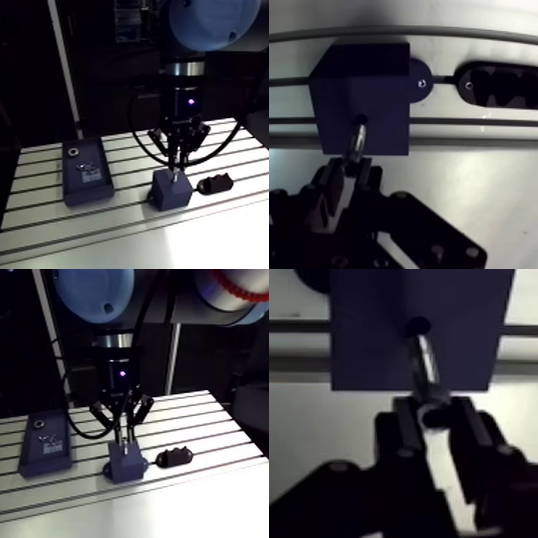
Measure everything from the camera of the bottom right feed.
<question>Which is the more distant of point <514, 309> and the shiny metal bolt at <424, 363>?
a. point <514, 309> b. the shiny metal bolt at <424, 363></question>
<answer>a</answer>
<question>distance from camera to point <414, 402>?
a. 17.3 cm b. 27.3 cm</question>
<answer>a</answer>
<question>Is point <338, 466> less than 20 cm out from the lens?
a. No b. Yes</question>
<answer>b</answer>
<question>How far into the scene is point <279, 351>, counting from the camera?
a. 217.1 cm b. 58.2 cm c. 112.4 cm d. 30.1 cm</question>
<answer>d</answer>
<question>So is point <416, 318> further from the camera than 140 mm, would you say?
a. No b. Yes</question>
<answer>b</answer>
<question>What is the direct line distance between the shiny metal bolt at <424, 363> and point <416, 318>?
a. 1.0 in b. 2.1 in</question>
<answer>a</answer>
